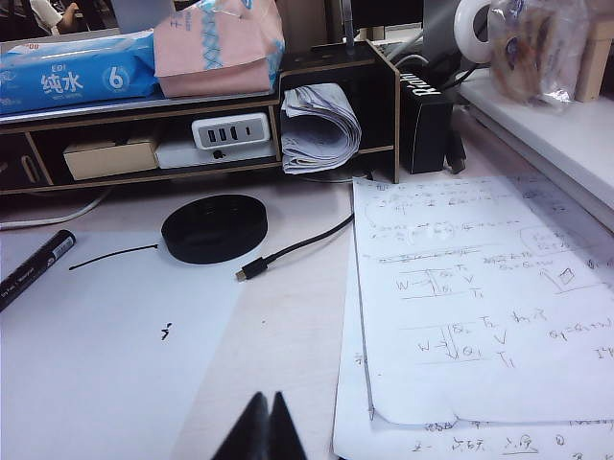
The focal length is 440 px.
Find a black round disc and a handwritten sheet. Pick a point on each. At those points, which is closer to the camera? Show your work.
Black round disc: at (213, 227), depth ≈ 43.1 cm
Handwritten sheet: at (470, 298), depth ≈ 31.4 cm
Compare the depths: 31.4 < 43.1
Closer: handwritten sheet
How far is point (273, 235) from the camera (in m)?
0.417
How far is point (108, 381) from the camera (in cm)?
28.5
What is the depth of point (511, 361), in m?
0.264
